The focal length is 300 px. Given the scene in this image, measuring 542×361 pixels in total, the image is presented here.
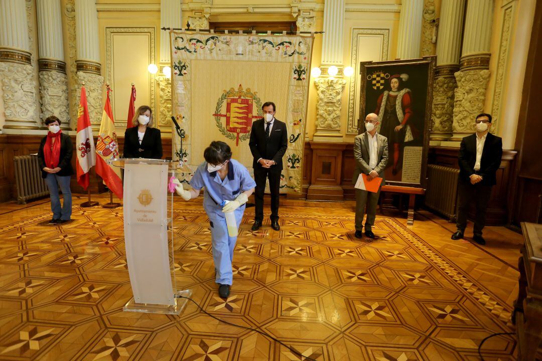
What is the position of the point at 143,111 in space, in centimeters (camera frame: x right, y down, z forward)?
(-150, -81, 348)

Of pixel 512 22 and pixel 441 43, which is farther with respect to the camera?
pixel 441 43

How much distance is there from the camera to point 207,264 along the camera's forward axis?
109 inches

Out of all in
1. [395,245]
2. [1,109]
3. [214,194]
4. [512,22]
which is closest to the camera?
[214,194]

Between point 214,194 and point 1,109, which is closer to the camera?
point 214,194

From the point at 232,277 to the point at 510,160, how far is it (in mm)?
4145

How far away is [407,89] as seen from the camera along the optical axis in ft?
14.4

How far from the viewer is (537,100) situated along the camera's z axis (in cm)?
380

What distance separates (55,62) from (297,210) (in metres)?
5.31

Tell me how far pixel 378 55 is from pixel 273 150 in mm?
3336

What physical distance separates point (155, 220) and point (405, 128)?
12.8 feet

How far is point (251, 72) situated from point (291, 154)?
1476 mm

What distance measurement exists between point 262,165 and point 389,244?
1.79m

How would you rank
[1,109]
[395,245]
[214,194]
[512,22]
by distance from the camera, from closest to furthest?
[214,194] < [395,245] < [512,22] < [1,109]

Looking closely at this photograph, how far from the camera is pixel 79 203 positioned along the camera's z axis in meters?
4.92

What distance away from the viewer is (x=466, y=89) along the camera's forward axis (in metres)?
4.59

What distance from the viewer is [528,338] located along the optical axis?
137 cm

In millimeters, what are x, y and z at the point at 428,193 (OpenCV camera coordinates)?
(2721, 229, 5090)

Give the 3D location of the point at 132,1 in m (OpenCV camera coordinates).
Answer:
(-2.70, -3.50, 5.77)

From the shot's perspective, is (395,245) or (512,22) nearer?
(395,245)

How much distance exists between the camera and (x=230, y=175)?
2066mm

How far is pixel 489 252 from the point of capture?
322cm

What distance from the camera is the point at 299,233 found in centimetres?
374
